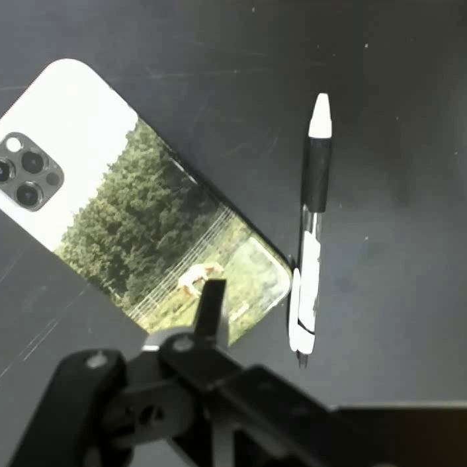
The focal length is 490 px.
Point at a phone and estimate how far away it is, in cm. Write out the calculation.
Location: (135, 199)
Opposite edges: (10, 107), (254, 326)
Apparent size = sqrt((254 - 10)^2 + (326 - 107)^2) = 328 px
Physical size: about 15.1 cm
Distance from the camera = focal length * physical size / apparent size = 490 * 15.1 / 328 = 22.6 cm
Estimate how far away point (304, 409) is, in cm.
8.6
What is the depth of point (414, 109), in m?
0.228
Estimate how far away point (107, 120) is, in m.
0.215
